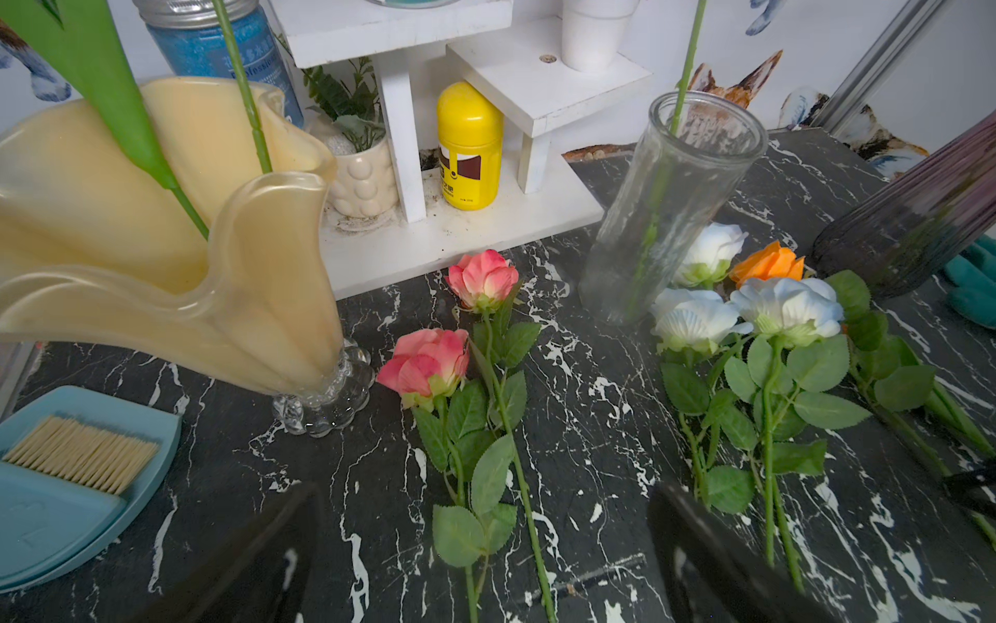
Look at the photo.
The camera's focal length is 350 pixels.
Input: Sweeping your gaze up the frame from its lower edge, which would you notice first, the pink rose near [423, 373] or the creamy-yellow vase?
Output: The pink rose.
Input: To stack the creamy-yellow vase on top of the pink rose near [423, 373], which way across the picture must the creamy-yellow vase be moved, right or left?
Output: Right.
Input: If this photo were mirrored by mistake, on which side of the creamy-yellow vase would the pink rose near [423, 373] appear, right or left?
Output: Left.
Input: In standard image coordinates, where y grows downward, which of the creamy-yellow vase or the pink rose near [423, 373] has the smaller y value?
Output: The creamy-yellow vase.
